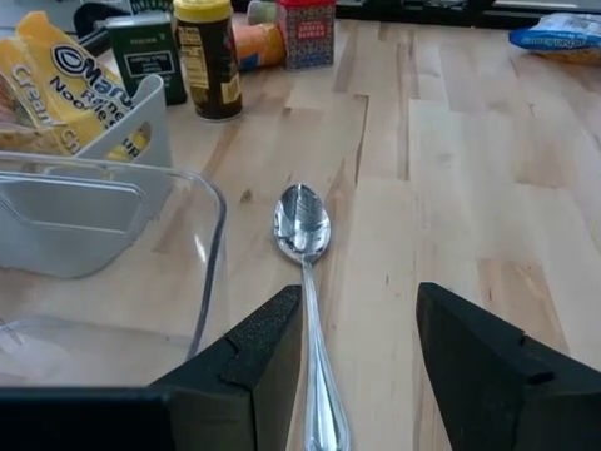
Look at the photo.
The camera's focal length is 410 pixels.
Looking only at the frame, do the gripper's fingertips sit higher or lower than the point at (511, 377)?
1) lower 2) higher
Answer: 2) higher
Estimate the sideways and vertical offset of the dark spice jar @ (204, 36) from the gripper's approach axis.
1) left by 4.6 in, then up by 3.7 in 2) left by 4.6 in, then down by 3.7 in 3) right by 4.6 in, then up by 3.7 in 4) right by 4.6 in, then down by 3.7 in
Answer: 1) left by 4.6 in, then up by 3.7 in
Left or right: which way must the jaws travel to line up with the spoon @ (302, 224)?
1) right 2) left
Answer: 2) left
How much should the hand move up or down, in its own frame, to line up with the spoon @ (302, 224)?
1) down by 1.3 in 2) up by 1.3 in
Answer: 1) down by 1.3 in
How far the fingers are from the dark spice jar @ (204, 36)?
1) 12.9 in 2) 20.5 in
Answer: 1) 12.9 in
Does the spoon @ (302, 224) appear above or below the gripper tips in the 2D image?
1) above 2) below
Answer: 1) above
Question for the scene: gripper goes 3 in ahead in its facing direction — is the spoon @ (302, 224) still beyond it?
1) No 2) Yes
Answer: 2) Yes
